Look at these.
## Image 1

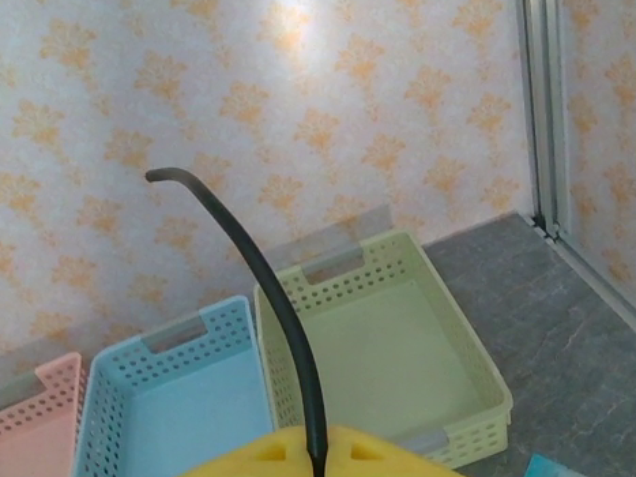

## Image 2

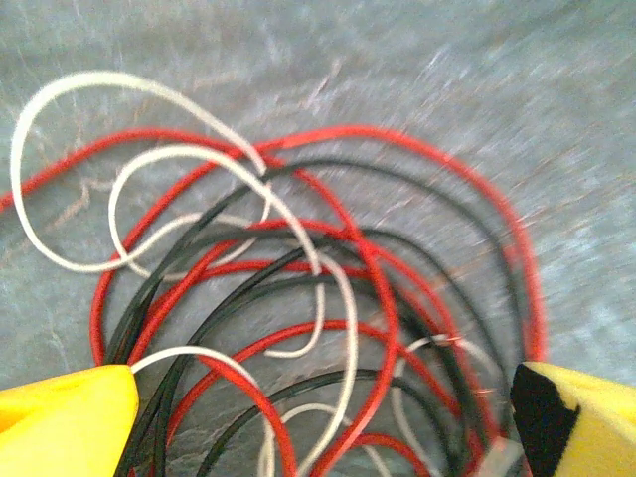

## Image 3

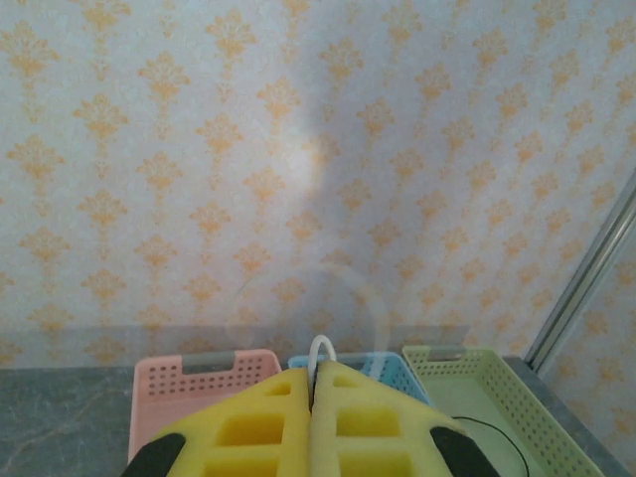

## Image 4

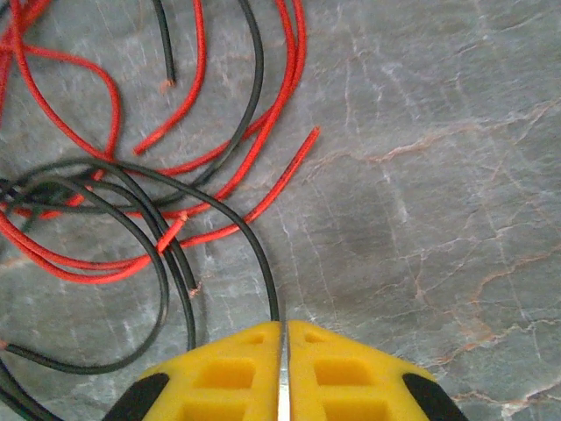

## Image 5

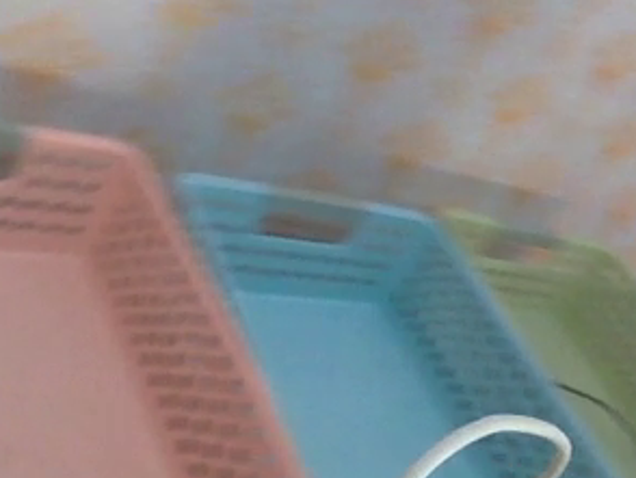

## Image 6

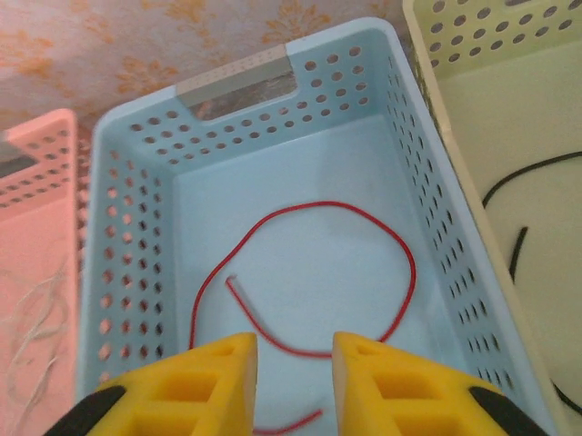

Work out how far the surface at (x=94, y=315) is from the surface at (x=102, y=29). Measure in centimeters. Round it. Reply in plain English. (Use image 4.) It comes to 13cm.
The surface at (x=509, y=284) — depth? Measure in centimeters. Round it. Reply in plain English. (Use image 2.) The camera is 15cm from the surface at (x=509, y=284).
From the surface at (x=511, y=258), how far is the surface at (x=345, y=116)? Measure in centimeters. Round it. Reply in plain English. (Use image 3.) ~46cm
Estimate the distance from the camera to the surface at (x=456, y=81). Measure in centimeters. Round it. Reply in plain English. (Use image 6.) 27cm, roughly.
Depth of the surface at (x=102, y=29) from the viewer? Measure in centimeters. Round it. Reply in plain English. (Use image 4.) Its depth is about 15cm.
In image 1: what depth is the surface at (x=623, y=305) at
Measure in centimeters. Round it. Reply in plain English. It's about 60cm away.
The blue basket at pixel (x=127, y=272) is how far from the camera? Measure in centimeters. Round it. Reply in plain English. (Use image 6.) I'd estimate 23cm.
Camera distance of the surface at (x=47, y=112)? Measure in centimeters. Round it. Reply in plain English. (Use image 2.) Maybe 14cm.
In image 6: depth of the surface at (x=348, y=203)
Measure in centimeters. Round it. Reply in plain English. Roughly 26cm.
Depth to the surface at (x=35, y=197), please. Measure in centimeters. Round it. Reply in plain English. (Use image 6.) About 33cm.
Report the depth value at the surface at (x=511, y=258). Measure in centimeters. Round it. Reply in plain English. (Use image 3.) About 77cm.
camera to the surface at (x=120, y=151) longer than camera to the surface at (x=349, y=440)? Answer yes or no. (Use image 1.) Yes.
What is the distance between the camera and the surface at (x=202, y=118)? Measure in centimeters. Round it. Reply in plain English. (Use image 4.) That's 14cm.
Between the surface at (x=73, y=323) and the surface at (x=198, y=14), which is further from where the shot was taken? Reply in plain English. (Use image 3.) The surface at (x=73, y=323), I'd say.
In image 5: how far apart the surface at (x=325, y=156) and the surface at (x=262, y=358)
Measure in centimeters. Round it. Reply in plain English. Straight line: 18cm.
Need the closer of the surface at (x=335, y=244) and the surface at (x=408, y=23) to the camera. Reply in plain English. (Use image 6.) Pretty sure it's the surface at (x=408, y=23).
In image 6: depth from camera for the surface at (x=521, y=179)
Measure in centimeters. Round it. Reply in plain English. Somewhere near 24cm.
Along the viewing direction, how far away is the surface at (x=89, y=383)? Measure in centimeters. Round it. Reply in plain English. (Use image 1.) Depth: 62cm.
